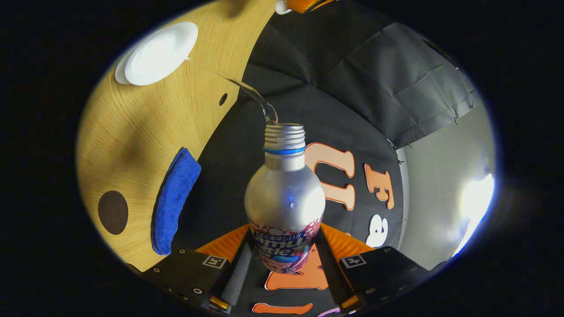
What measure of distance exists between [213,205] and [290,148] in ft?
1.18

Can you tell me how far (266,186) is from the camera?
8.6 centimetres

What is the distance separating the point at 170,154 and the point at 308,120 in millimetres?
499

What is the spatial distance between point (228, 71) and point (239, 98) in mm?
214

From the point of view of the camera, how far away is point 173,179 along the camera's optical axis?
21.4 centimetres

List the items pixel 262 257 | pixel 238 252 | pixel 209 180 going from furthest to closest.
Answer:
pixel 209 180
pixel 262 257
pixel 238 252

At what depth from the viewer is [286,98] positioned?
1.816 feet

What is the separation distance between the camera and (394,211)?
1.851 ft

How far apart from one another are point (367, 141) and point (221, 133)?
27.05 inches

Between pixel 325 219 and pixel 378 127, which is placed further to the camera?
pixel 378 127

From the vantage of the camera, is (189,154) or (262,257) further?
(189,154)

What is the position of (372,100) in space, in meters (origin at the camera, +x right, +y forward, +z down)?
(0.481, 0.581, -0.380)

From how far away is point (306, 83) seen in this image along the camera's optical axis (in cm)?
58.2

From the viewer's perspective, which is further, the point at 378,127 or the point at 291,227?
the point at 378,127

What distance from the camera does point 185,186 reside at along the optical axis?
280 mm

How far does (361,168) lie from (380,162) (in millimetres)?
214

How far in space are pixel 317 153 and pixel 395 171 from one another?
0.65 meters

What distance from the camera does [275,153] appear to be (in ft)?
0.28

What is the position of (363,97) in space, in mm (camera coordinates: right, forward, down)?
(428, 588, -393)

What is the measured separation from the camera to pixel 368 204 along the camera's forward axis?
50.2 centimetres

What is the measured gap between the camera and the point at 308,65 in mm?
504

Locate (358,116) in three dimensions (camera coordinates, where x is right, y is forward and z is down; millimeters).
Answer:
(402, 643, -283)

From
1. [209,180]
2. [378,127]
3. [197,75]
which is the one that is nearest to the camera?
[197,75]
